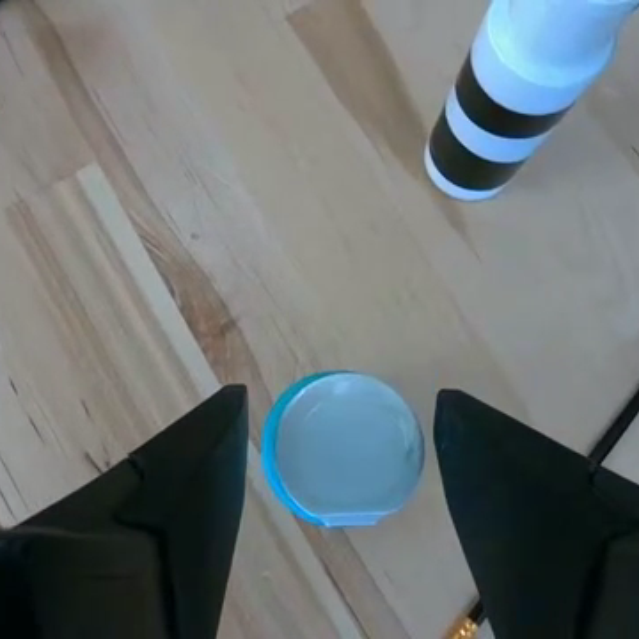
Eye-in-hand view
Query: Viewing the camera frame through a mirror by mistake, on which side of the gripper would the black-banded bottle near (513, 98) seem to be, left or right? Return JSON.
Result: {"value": "left"}
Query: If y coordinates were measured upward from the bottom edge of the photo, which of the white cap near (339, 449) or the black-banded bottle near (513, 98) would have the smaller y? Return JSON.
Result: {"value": "the white cap"}
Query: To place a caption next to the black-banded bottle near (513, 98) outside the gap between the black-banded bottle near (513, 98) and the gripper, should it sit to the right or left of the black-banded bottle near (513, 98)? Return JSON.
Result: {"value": "right"}
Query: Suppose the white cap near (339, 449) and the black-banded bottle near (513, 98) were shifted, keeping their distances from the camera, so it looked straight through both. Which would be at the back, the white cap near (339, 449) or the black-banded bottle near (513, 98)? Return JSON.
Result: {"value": "the black-banded bottle"}
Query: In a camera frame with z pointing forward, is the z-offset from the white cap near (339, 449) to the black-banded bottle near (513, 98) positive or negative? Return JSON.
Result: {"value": "positive"}
